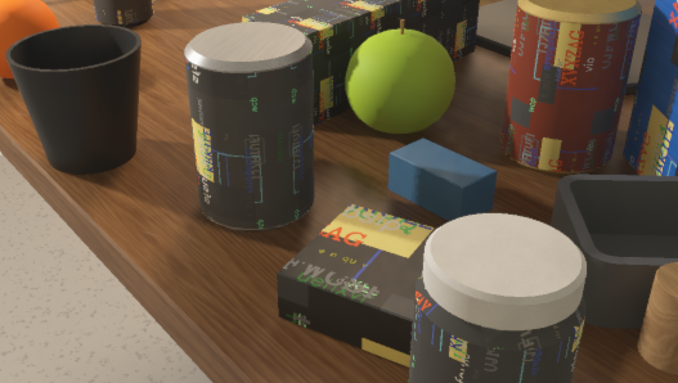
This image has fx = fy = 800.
[request] Range to the cup near [84, 99]? Measure in millimeters.
[reply] 511
[request] Range to the jar near [494, 347]? Measure in millimeters.
[reply] 284
[request] Range to point [472, 364]? Measure in millimeters.
[reply] 291
[request] Range to point [628, 282]? Measure in millimeters.
[reply] 399
